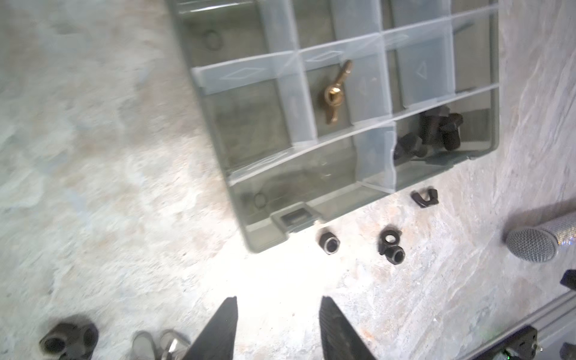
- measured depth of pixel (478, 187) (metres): 0.30
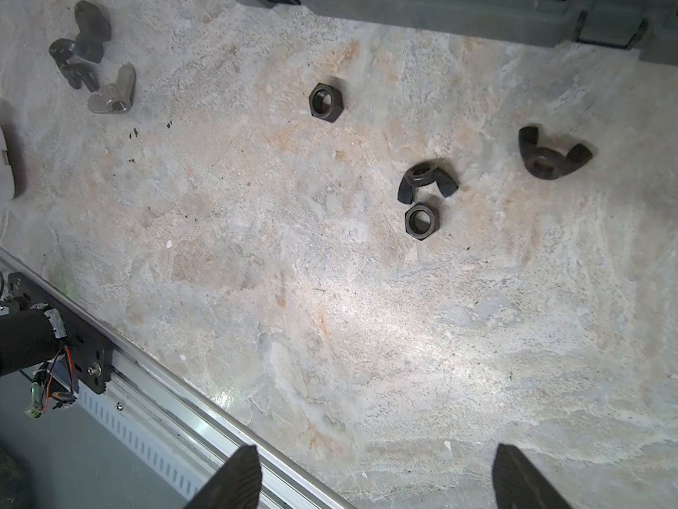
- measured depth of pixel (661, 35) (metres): 0.13
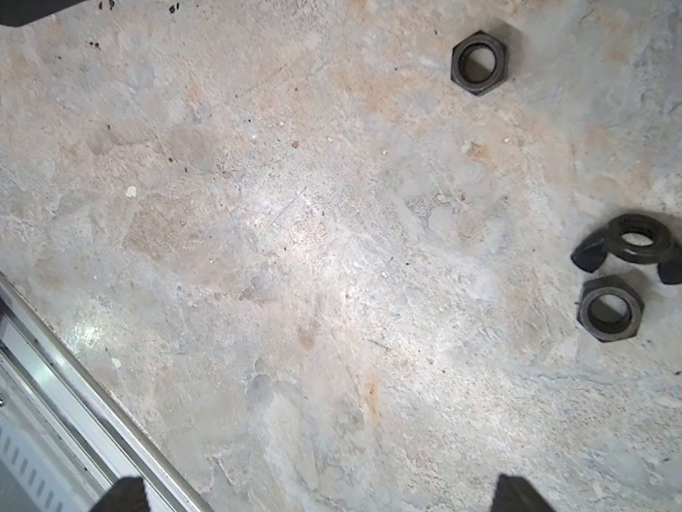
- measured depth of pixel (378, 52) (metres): 0.22
